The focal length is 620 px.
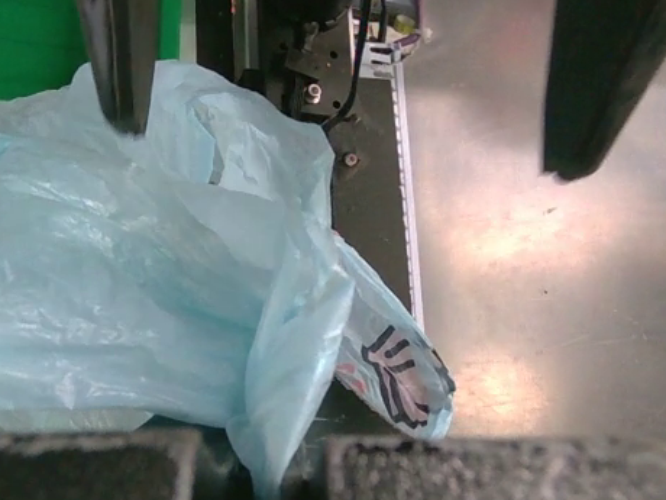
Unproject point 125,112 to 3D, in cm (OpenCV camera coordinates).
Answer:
(-3.4, -2.3, 10.0)

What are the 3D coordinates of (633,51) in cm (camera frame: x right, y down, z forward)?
(4.4, -2.9, 9.5)

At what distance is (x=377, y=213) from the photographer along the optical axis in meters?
0.460

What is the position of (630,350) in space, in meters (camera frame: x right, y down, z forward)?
(0.245, 0.083, 0.538)

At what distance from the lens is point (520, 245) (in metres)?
0.512

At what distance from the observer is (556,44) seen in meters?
0.115

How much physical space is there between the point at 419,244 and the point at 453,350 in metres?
0.081

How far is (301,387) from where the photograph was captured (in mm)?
96

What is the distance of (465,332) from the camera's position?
0.472 metres

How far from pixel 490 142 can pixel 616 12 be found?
1.431 ft

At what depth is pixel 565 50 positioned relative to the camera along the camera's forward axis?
0.112 m

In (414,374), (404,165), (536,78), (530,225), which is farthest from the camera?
(536,78)

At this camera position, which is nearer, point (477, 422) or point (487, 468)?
point (487, 468)

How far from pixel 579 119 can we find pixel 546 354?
0.425 meters

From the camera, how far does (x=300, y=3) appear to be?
43.4 cm

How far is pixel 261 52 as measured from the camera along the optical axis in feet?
1.450

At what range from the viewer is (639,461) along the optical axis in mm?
35

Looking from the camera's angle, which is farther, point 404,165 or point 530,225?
point 530,225

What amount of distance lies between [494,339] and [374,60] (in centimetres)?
23.4

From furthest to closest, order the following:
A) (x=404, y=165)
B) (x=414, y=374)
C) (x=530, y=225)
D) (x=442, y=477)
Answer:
1. (x=530, y=225)
2. (x=404, y=165)
3. (x=414, y=374)
4. (x=442, y=477)

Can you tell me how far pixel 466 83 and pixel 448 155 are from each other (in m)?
0.071

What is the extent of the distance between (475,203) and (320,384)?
42.3 centimetres

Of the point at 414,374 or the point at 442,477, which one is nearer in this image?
the point at 442,477
